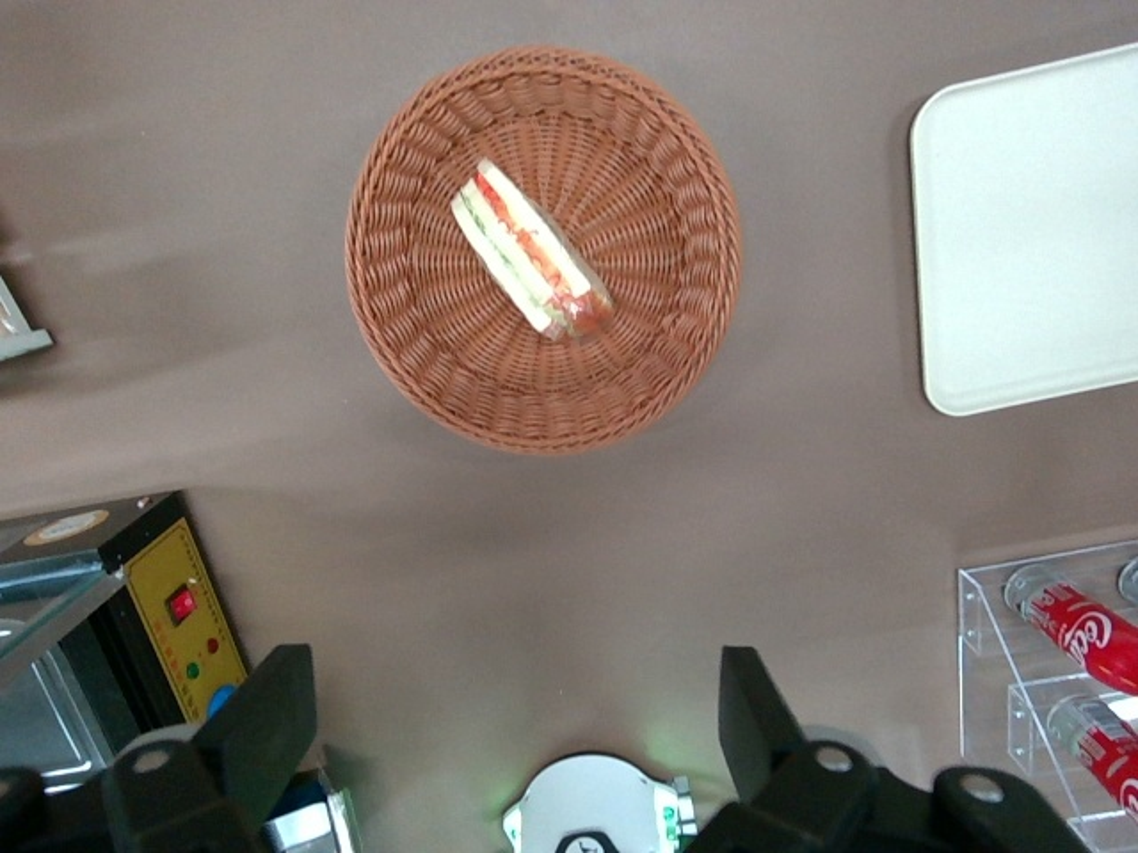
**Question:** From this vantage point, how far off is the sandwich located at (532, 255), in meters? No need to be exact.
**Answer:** 0.46 m

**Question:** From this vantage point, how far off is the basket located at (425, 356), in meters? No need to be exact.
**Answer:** 0.56 m

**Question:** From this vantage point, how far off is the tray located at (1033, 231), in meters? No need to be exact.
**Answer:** 0.56 m

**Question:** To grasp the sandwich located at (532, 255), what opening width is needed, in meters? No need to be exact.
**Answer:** 0.05 m

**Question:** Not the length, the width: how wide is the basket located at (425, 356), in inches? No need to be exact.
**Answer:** 11 in

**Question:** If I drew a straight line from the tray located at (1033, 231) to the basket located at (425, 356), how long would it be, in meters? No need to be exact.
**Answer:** 0.50 m

